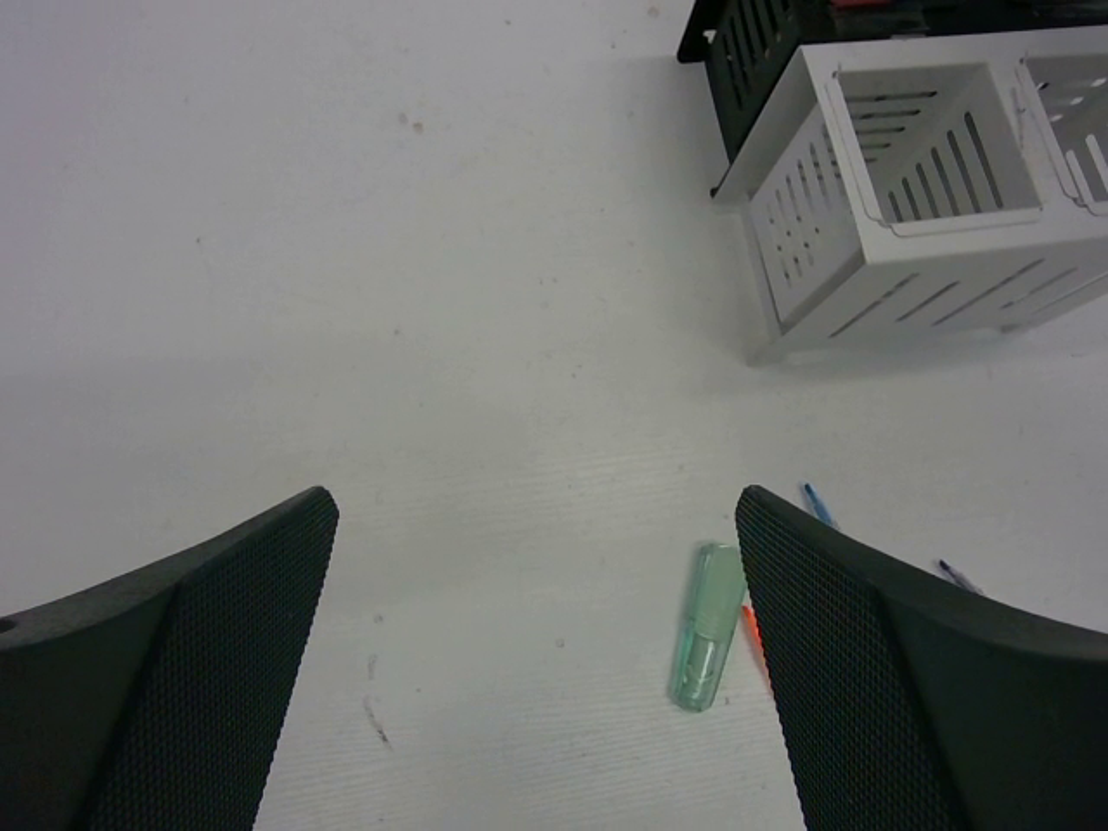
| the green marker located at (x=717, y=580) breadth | 1.0 inches |
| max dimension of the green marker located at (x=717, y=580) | 3.3 inches |
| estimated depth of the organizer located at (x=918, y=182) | 13.9 inches |
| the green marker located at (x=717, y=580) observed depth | 13.8 inches |
